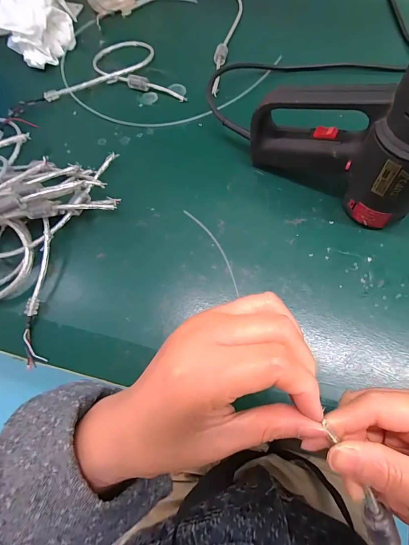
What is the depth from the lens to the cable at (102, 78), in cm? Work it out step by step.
Opposite edges: (8, 113), (186, 97)
Real size parallel to the image plane ~ 24.6 cm
Size in pixels = sqrt((186 - 8)**2 + (113 - 97)**2) = 179 px
Focal length ~ 300 px
Depth = focal length * real size / size in pixels = 300 * 24.6 / 179 = 41.2 cm
